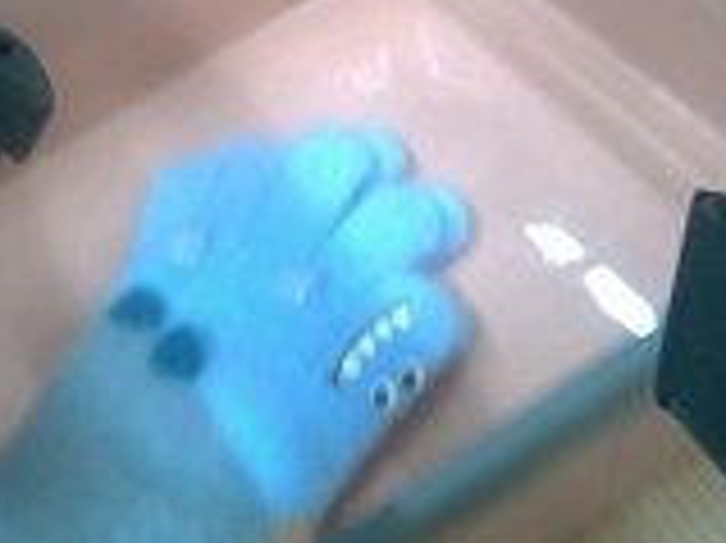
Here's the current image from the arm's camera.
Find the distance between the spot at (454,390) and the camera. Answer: About 235 millimetres from the camera.
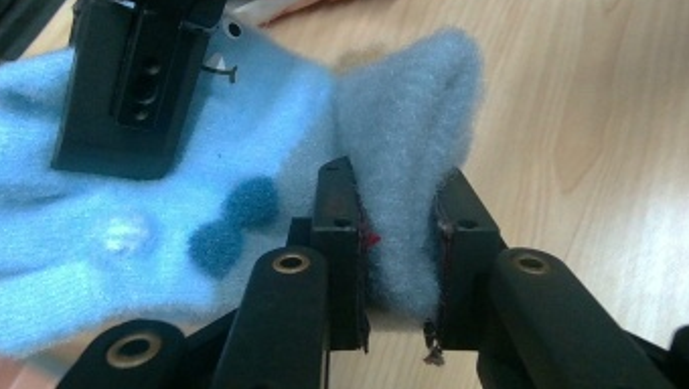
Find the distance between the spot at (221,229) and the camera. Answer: About 117 millimetres from the camera.
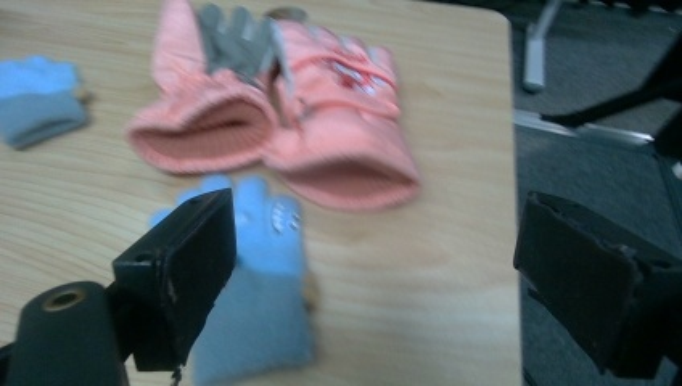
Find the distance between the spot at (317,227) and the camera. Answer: About 223 millimetres from the camera.
